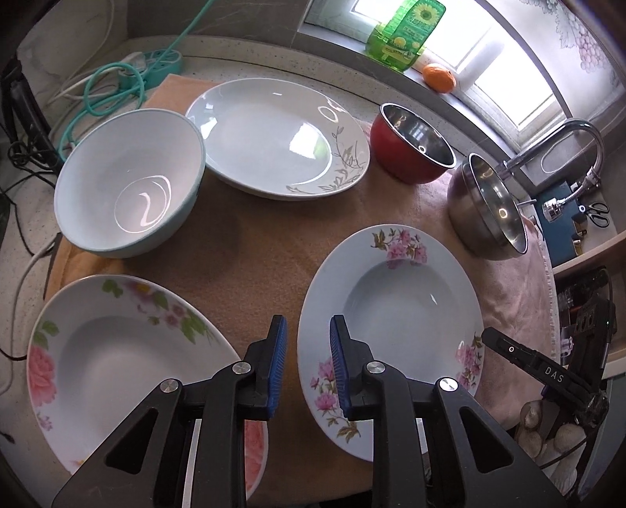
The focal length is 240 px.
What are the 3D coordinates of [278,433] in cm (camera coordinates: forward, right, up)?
(13.8, -2.2, -12.3)

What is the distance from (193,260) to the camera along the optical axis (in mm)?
160

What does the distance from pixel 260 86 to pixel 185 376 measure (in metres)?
0.288

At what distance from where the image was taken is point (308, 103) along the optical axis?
23.7 centimetres

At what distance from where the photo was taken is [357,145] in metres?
0.229

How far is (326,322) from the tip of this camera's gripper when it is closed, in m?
0.027

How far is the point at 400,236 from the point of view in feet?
0.656

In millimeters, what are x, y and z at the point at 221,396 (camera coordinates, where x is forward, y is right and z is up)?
(61, -27, -42)

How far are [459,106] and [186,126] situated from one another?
0.583 metres

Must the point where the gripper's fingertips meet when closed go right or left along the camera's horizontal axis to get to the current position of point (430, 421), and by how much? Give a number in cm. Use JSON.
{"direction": "right", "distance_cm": 4.0}

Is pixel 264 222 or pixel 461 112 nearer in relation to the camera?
pixel 264 222

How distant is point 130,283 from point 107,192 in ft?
0.238

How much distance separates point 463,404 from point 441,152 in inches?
11.81

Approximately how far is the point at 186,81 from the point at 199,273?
25.6 cm

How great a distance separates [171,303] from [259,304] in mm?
64

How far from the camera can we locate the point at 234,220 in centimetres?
17.9

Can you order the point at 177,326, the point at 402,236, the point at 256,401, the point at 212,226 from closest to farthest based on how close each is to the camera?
1. the point at 256,401
2. the point at 177,326
3. the point at 212,226
4. the point at 402,236

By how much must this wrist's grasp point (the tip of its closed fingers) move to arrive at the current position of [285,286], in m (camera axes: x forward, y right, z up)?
(0.047, -0.017, 0.015)

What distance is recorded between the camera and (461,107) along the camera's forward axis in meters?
0.402

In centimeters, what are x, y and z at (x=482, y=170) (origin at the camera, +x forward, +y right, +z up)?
(25.6, 24.4, 12.6)

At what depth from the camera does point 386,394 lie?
2.40 inches

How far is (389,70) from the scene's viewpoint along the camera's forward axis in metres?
0.328

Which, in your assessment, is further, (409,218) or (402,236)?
(409,218)

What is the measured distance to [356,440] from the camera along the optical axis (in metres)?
0.130

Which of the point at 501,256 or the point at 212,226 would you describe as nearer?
the point at 212,226

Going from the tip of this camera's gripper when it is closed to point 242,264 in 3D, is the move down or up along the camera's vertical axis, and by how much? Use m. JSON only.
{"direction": "up", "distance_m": 0.032}

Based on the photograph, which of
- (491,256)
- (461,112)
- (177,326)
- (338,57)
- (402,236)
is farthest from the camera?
(461,112)
